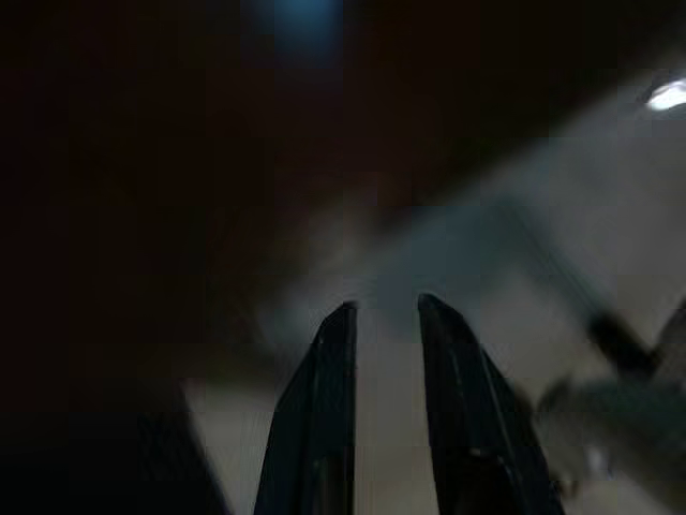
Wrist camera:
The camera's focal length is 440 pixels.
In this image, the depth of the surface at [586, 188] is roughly 84.0 cm.
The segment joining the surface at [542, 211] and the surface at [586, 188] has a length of 9.9 cm.
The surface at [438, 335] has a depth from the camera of 9.2 cm.
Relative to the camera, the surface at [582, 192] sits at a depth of 83.9 cm.
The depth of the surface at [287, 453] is 6.9 cm.
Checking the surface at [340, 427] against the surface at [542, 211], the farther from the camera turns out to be the surface at [542, 211].
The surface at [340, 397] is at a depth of 7.7 cm.
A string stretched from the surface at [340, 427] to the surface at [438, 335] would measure 3.0 cm.
